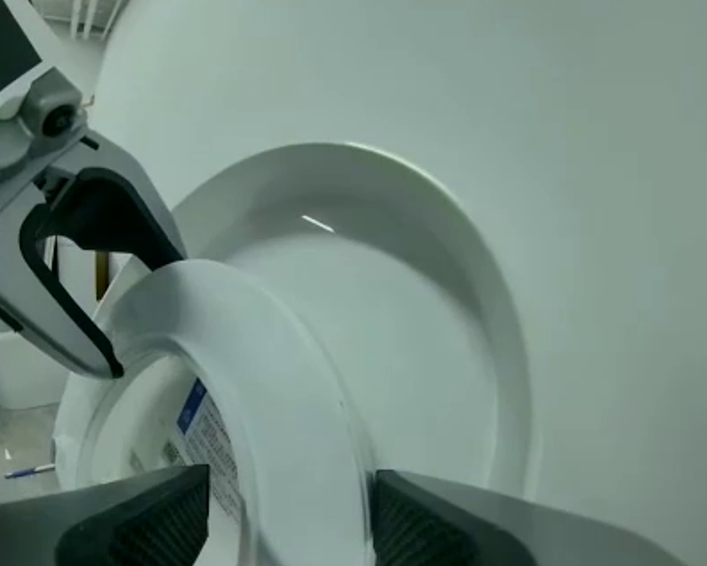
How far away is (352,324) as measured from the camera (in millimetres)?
152

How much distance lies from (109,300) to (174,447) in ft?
0.536

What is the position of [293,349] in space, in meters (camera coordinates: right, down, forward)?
(-0.021, 0.023, 0.094)

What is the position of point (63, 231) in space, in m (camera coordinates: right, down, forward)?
(-0.178, -0.045, 0.115)

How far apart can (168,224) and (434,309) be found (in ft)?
0.548

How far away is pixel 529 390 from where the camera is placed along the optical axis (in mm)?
97

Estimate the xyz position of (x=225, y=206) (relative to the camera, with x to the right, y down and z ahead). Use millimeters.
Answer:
(-91, -60, 188)

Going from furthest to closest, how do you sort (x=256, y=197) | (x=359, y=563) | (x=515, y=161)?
(x=256, y=197) > (x=515, y=161) > (x=359, y=563)

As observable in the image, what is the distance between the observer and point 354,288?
15.6cm

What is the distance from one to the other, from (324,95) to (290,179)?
11.2 cm

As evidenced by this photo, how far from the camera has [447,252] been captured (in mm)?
129

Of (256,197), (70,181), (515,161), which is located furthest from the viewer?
(256,197)

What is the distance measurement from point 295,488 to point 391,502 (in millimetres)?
33

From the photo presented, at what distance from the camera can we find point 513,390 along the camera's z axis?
0.340 feet

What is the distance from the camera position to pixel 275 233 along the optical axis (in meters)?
0.187

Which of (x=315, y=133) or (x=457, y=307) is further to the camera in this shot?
(x=315, y=133)

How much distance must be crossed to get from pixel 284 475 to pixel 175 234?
159 millimetres

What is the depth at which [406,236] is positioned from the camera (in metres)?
0.145

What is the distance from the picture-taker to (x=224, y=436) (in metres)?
0.178

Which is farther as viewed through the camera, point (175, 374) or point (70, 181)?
point (175, 374)

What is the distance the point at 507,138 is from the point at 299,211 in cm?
13.5

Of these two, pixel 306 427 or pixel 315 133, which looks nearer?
pixel 306 427

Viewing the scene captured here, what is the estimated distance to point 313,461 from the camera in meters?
0.077
